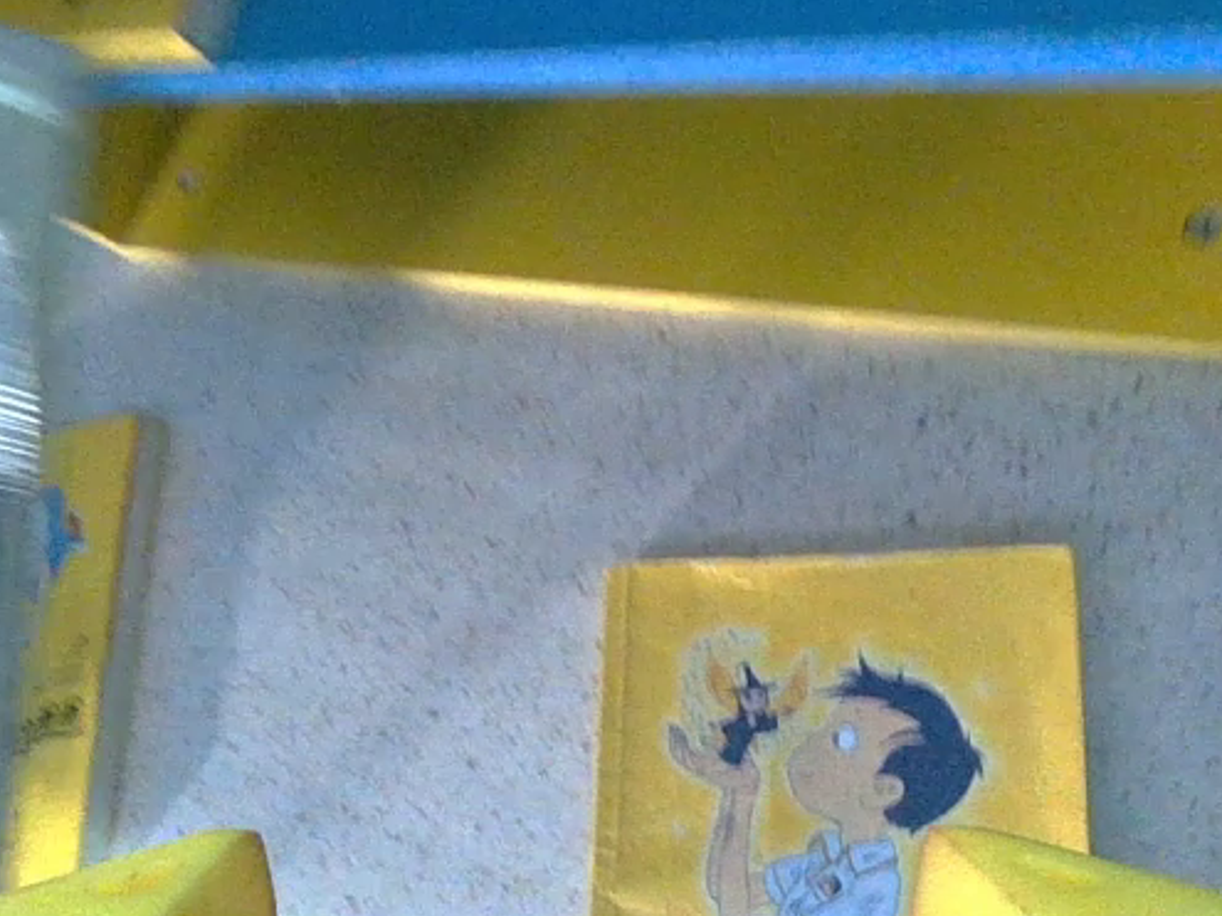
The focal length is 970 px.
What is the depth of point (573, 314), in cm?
36.9
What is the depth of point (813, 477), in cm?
31.5
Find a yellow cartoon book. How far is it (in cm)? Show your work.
Pixel: (806, 712)
Edge pixels: (598, 824), (1084, 824)
Size in pixels = 1084 - 598 = 486 px
True size ≈ 13.8 cm
Distance = focal length * true size / size in pixels = 970 * 13.8 / 486 = 27.5 cm
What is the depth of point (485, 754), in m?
0.343
